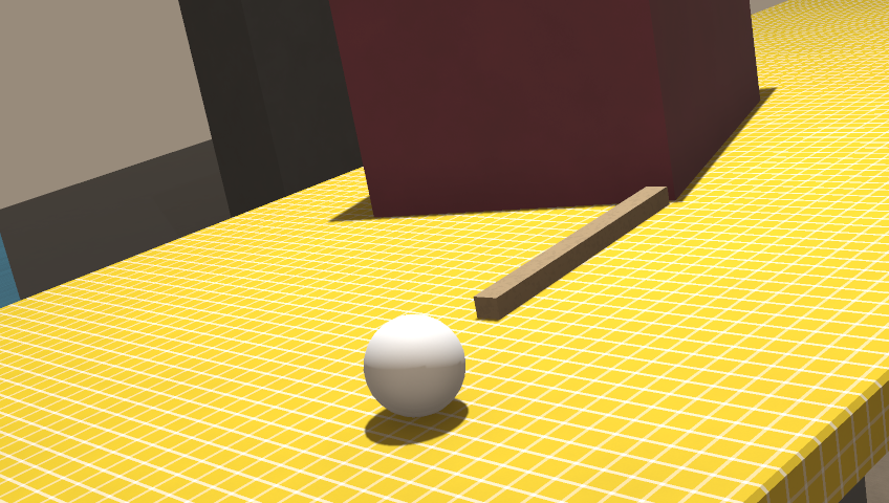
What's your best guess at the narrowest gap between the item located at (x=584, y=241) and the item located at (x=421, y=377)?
0.08 metres

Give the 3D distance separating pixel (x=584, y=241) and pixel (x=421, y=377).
0.19 metres

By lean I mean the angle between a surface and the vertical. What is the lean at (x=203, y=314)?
90 deg

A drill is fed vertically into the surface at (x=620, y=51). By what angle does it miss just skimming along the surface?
0 deg

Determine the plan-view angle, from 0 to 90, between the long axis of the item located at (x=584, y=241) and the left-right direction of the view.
53 deg

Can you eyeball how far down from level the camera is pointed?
16 deg

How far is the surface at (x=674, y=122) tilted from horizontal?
90 deg

